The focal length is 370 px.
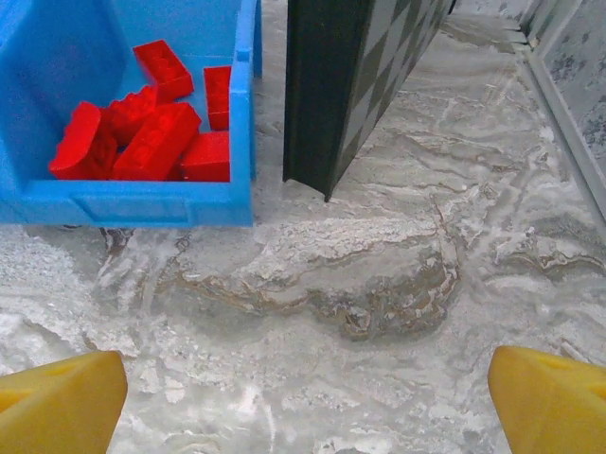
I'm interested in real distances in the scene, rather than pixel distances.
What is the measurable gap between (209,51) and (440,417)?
0.39 m

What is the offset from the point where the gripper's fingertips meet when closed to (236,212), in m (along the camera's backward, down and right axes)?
(-0.154, -0.045, -0.046)

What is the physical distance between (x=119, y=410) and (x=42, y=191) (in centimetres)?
19.4

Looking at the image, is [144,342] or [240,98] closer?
[240,98]

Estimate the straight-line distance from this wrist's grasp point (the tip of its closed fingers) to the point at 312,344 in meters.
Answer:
0.16

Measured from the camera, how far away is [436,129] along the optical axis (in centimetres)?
36.0

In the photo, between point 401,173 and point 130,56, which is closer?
point 401,173

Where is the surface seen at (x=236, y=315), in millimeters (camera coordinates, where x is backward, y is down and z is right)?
(-251, 60, -46)

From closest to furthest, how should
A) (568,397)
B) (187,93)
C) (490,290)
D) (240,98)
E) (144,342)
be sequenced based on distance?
(568,397) → (240,98) → (144,342) → (490,290) → (187,93)

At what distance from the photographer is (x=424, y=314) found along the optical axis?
26.0cm

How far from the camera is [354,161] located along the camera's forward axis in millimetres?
331

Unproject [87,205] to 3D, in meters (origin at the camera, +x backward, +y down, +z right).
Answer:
(-0.239, -0.014, -0.141)

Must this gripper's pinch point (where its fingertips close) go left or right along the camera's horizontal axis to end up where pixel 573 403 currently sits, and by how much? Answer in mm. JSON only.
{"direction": "right", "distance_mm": 47}

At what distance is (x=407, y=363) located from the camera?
0.793 feet

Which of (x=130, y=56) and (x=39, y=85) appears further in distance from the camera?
(x=130, y=56)

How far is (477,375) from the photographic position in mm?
241

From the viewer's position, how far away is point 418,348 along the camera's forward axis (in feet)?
0.81

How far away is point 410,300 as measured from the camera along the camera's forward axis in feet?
0.87

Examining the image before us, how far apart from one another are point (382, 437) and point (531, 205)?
0.23m

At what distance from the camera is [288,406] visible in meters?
0.22

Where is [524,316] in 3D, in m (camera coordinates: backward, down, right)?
(-0.264, 0.064, 0.158)

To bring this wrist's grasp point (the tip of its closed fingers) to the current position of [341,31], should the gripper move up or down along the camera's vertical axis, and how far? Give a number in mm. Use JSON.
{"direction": "up", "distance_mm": 135}

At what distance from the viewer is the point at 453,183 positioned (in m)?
0.32

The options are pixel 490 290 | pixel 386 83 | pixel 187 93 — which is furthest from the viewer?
pixel 187 93

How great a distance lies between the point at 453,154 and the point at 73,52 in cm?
33.3

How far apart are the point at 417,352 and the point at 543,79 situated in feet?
1.27

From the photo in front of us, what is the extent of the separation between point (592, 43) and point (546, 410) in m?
0.52
